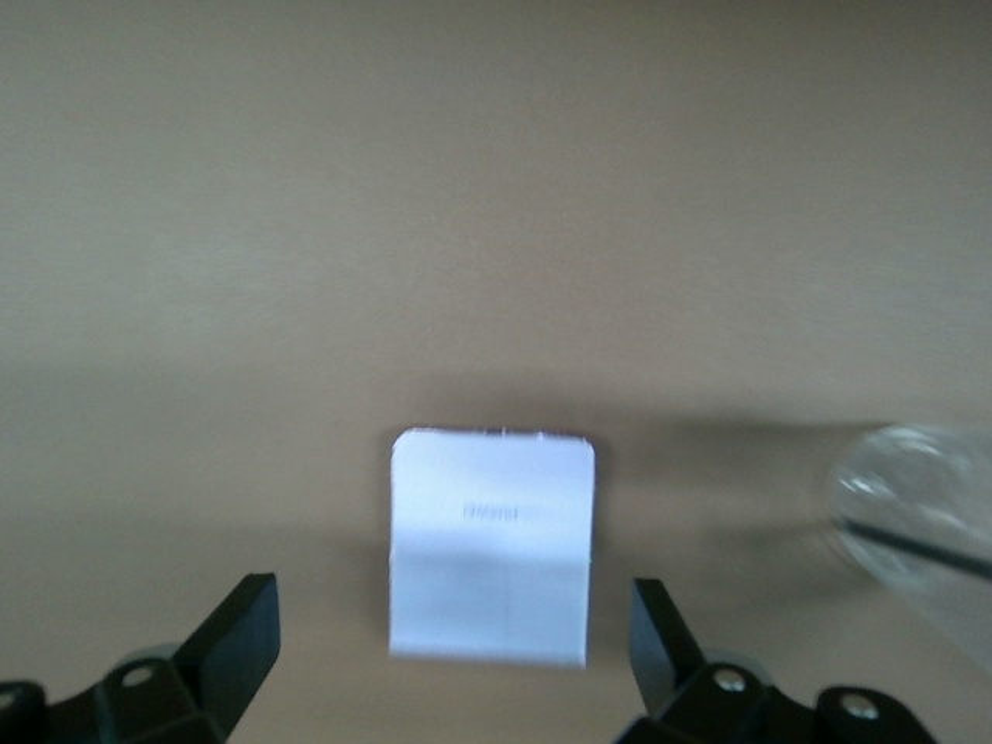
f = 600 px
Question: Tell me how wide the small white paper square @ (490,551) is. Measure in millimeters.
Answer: 71 mm.

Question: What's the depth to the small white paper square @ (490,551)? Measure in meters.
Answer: 0.217 m.

